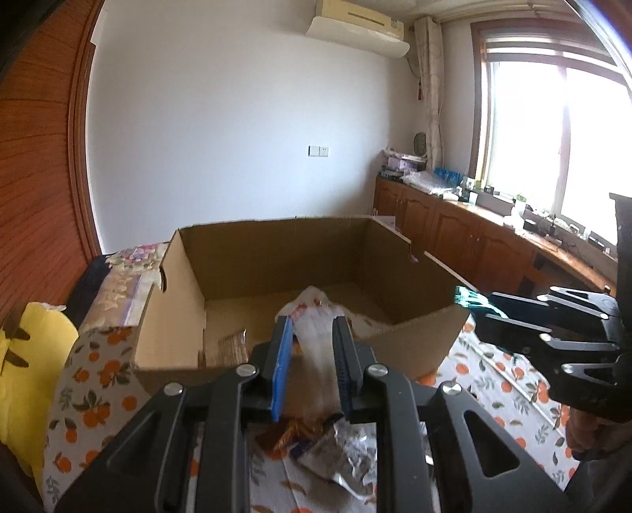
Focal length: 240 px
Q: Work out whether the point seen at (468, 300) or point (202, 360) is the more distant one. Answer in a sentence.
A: Point (202, 360) lies farther out.
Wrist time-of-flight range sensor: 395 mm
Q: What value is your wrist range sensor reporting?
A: 395 mm
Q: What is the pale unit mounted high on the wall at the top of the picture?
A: It is an air conditioner.
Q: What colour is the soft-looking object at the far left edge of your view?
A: It is yellow.
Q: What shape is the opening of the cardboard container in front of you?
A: Roughly rectangular
